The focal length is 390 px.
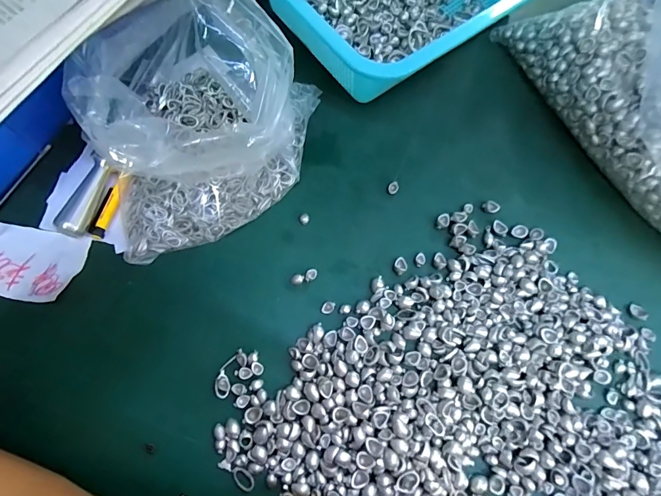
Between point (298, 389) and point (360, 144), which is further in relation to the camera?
point (360, 144)

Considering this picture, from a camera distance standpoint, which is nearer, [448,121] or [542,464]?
[542,464]

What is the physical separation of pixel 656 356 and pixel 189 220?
1.228ft

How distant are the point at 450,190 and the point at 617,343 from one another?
0.169 meters

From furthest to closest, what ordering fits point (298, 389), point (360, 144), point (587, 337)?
point (360, 144), point (587, 337), point (298, 389)

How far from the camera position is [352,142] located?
0.349 meters

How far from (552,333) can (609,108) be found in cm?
18.4

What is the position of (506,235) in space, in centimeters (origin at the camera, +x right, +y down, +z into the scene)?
(14.4, -1.0, 33.4)

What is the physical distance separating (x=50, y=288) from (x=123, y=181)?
93mm

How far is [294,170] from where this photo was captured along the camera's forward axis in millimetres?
315

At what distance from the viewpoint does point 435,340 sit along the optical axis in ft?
0.978

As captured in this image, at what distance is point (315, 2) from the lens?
368 millimetres

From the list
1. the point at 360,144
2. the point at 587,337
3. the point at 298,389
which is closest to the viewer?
the point at 298,389

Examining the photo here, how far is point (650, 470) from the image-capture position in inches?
11.14

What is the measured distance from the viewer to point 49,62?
0.208 meters

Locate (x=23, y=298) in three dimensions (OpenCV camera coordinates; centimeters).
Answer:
(-21.9, 3.6, 26.8)

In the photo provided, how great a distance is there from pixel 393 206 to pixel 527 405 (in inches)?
6.85

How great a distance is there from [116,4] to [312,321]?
9.34 inches

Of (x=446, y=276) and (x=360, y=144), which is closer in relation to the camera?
(x=446, y=276)

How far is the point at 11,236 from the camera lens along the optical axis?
11.10 inches

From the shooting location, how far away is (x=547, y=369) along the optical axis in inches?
11.83

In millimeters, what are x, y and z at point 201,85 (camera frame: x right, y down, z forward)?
(-101, -127, 299)

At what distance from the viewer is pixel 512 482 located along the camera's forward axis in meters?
0.276
